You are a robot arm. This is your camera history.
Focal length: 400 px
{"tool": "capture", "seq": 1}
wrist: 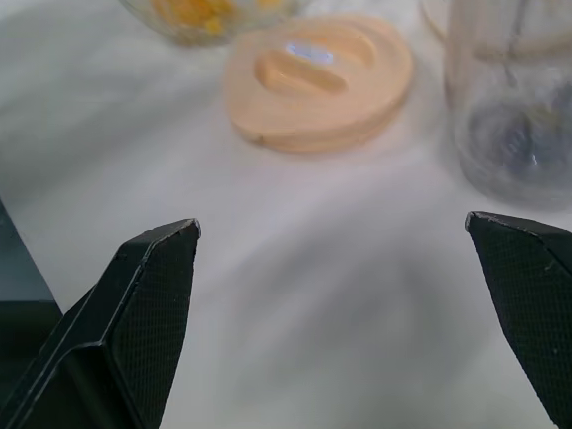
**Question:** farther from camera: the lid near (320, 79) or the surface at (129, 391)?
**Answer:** The lid near (320, 79)

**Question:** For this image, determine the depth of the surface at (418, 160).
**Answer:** Approximately 22.6 centimetres

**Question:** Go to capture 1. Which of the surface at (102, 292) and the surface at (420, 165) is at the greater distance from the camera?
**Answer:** The surface at (420, 165)

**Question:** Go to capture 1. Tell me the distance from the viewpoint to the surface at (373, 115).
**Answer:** Approximately 24.9 centimetres

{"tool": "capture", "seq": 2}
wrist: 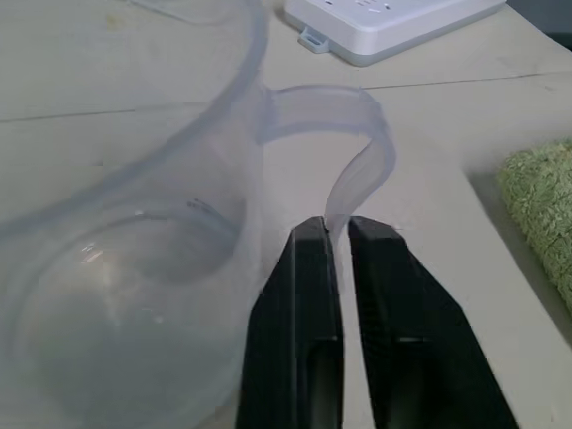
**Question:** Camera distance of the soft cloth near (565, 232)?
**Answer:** Approximately 15.0 centimetres

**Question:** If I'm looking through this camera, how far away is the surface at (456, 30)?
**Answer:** Approximately 31.9 centimetres

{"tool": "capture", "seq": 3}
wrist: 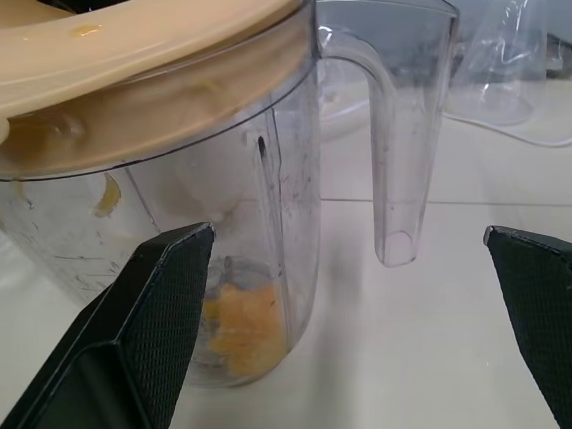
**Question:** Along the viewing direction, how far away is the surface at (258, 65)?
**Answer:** Approximately 10.7 centimetres

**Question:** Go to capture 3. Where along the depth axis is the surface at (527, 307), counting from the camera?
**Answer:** Approximately 8.2 centimetres

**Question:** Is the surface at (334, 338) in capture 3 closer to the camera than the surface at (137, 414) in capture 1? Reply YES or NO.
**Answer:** NO

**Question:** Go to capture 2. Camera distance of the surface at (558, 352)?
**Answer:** Approximately 14.3 centimetres

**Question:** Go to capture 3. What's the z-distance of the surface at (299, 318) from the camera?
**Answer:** Approximately 24.2 centimetres

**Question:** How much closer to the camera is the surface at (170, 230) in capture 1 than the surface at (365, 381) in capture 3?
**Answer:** 12.1 centimetres

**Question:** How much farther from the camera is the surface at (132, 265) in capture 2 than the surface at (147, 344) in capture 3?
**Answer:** 8.7 centimetres

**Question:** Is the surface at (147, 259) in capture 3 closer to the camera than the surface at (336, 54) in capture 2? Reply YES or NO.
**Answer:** YES

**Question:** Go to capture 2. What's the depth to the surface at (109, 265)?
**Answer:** Approximately 15.1 centimetres

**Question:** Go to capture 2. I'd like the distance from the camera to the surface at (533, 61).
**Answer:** Approximately 29.3 centimetres

